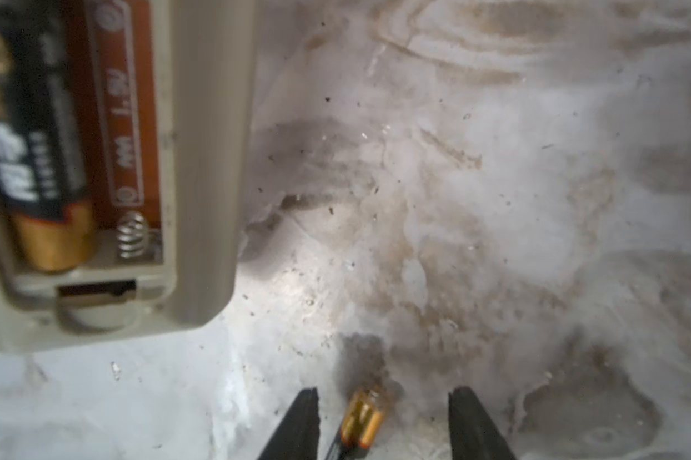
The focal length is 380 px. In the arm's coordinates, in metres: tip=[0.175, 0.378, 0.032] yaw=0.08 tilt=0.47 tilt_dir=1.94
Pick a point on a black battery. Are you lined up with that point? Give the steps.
Black battery: at (351, 449)
Going straight down, the gripper lands at: (387, 380)
Offset right in the picture ≈ -0.010 m
Offset up in the picture ≈ -0.017 m
Picture right, in the arm's axes = (cos(yaw), sin(yaw)) = (cos(0.08), sin(0.08)) = (0.997, 0.080)
Picture up, in the arm's axes = (-sin(yaw), cos(yaw)) = (-0.080, 0.997)
Move = offset right × picture right + offset up × picture up = -0.010 × (0.997, 0.080) + (-0.017) × (-0.080, 0.997) = (-0.009, -0.018) m
Target = tip + move = (0.175, 0.378) + (-0.009, -0.018) = (0.166, 0.360) m
Distance to move = √((-0.009)² + (-0.018)²) = 0.02012 m
Lined up (within 0.02 m)? 0.02012 ≥ 0.02, so no
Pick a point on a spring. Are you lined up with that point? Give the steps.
Spring: at (133, 235)
Going straight down, the gripper lands at: (387, 380)
Offset right in the picture ≈ -0.042 m
Offset up in the picture ≈ 0.044 m
Picture right, in the arm's axes = (cos(yaw), sin(yaw)) = (cos(0.08), sin(0.08)) = (0.997, 0.080)
Picture up, in the arm's axes = (-sin(yaw), cos(yaw)) = (-0.080, 0.997)
Move = offset right × picture right + offset up × picture up = -0.042 × (0.997, 0.080) + 0.044 × (-0.080, 0.997) = (-0.045, 0.041) m
Target = tip + move = (0.175, 0.378) + (-0.045, 0.041) = (0.130, 0.419) m
Distance to move = √((-0.045)² + 0.041²) = 0.061 m
Lined up (within 0.02 m)? 0.061 ≥ 0.02, so no
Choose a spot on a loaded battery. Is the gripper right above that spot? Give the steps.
Loaded battery: at (21, 126)
Going straight down, the gripper lands at: (387, 380)
Offset right in the picture ≈ -0.042 m
Offset up in the picture ≈ 0.061 m
Picture right, in the arm's axes = (cos(yaw), sin(yaw)) = (cos(0.08), sin(0.08)) = (0.997, 0.080)
Picture up, in the arm's axes = (-sin(yaw), cos(yaw)) = (-0.080, 0.997)
Move = offset right × picture right + offset up × picture up = -0.042 × (0.997, 0.080) + 0.061 × (-0.080, 0.997) = (-0.047, 0.057) m
Target = tip + move = (0.175, 0.378) + (-0.047, 0.057) = (0.128, 0.435) m
Distance to move = √((-0.047)² + 0.057²) = 0.074 m
Lined up (within 0.02 m)? 0.074 ≥ 0.02, so no
